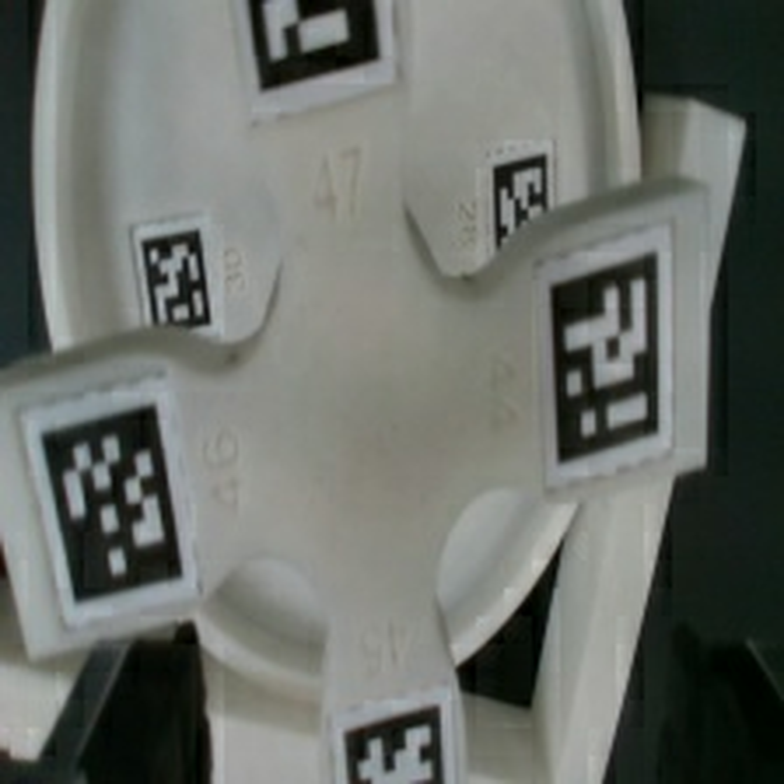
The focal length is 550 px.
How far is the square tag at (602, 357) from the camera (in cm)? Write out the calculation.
True span ≈ 2.4 cm
Opposite edges: (544, 357), (670, 357)
Span in pixels = 670 − 544 = 126 px
Depth = focal length × true span / span in pixels = 550 × 2.4 / 126 = 10.5 cm
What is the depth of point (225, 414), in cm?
9.6
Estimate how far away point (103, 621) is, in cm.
10.0
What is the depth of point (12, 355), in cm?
19.8
